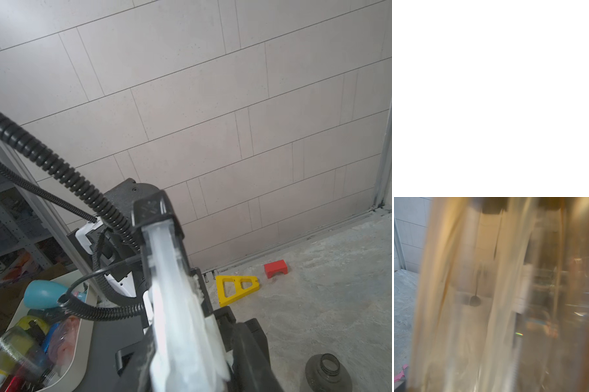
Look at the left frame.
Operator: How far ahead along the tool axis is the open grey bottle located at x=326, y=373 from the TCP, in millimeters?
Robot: 143 millimeters.
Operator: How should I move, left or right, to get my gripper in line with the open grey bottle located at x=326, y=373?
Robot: Right.
